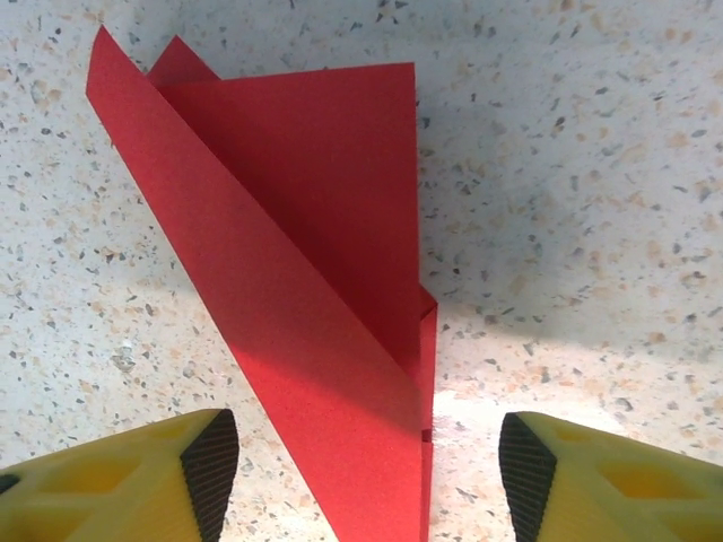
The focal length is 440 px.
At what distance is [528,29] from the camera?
0.10 meters

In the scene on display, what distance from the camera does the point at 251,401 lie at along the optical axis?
132 mm

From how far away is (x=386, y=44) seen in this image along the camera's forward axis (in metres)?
0.10

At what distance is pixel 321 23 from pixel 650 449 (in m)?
0.11

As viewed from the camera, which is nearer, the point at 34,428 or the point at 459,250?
the point at 459,250

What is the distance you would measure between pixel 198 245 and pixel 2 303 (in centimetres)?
7.9

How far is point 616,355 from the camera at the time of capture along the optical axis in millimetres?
112

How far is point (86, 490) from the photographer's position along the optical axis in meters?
0.07

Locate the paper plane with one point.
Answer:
[306,283]

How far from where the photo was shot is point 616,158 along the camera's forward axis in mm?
101

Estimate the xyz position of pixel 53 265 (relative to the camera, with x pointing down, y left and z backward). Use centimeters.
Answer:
(-0.1, 9.3, -13.1)

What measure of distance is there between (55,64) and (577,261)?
0.14m

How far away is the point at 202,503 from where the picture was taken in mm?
77

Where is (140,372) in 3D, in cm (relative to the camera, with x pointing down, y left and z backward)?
(3.2, 6.9, -13.6)

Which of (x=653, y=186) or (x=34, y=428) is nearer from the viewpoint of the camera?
(x=653, y=186)

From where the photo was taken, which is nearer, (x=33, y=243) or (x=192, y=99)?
(x=192, y=99)

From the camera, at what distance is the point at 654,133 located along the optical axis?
9.9 centimetres

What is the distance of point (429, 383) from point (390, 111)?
7.2 cm
